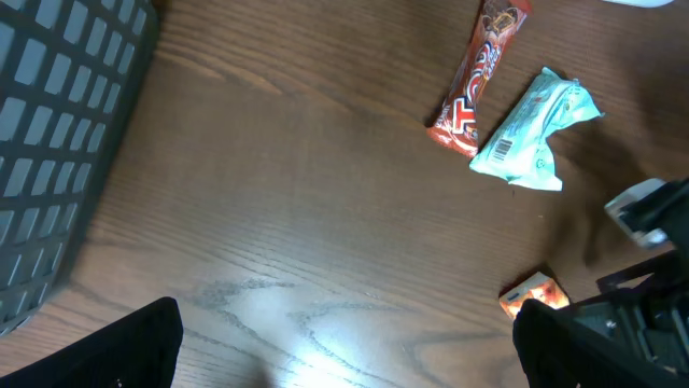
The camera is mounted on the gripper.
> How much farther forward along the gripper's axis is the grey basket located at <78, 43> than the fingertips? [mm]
188 mm.
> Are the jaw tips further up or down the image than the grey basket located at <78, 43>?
Down.
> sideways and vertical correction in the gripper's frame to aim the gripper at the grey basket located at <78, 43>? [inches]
7.3 in to the left and 2.4 in up.
